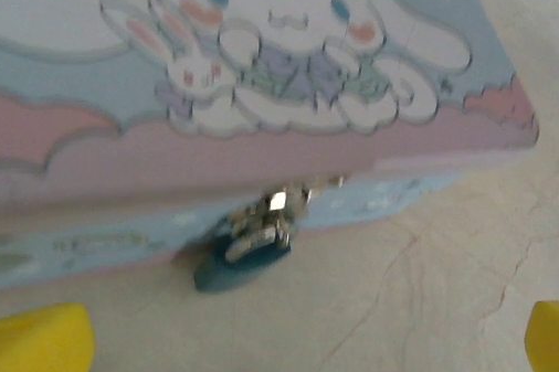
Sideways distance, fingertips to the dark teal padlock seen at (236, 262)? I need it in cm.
2.1 centimetres left

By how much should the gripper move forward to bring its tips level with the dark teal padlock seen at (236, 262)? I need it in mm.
~34 millimetres

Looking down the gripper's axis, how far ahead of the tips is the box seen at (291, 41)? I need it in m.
~0.036 metres

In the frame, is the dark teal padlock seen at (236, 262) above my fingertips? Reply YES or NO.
YES

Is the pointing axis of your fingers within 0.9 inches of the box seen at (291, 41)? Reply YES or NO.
NO

